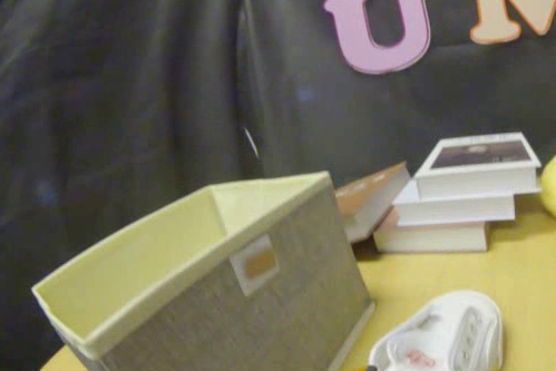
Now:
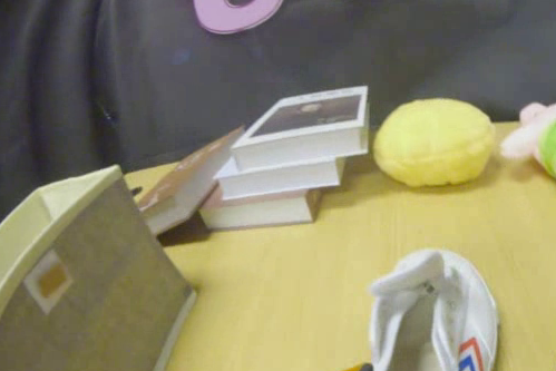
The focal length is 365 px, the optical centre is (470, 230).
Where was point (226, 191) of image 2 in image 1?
[402, 217]
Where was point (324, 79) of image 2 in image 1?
[477, 124]
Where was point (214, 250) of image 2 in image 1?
[389, 269]
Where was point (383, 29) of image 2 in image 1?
[527, 78]
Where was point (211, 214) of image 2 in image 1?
[384, 237]
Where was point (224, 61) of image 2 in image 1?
[374, 101]
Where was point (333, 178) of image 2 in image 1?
[509, 213]
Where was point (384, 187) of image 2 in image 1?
[549, 226]
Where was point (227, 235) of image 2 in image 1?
[400, 258]
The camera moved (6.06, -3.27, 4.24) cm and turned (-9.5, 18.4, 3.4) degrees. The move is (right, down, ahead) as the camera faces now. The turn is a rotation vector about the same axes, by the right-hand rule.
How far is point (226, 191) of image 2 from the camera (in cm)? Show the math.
Same point in image 1: (402, 217)
Lens distortion: too large to triangulate
Depth ≈ 39.6 cm
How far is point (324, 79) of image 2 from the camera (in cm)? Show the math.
Same point in image 1: (477, 124)
Lens distortion: too large to triangulate
Depth ≈ 75.6 cm
